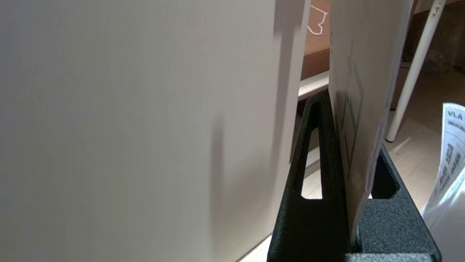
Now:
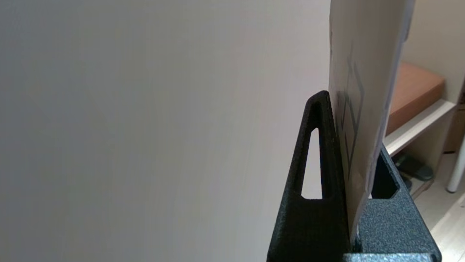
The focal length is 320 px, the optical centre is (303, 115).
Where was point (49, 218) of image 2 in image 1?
out of view
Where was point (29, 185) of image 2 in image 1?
out of view
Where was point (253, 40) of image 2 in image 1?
out of view
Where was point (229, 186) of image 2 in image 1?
[138, 23]
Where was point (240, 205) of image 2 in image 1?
[151, 50]
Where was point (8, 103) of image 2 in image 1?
out of view
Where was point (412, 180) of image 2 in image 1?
hidden
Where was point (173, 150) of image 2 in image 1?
out of view
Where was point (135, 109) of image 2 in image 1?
out of view
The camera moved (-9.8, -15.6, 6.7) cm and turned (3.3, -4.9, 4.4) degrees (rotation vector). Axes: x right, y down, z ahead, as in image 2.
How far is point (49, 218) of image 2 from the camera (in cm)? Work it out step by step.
In image 1: out of view, so can't triangulate
Depth by eye ≈ 22.9 cm
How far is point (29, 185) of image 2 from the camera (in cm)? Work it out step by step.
In image 1: out of view, so can't triangulate
Depth by eye ≈ 21.2 cm
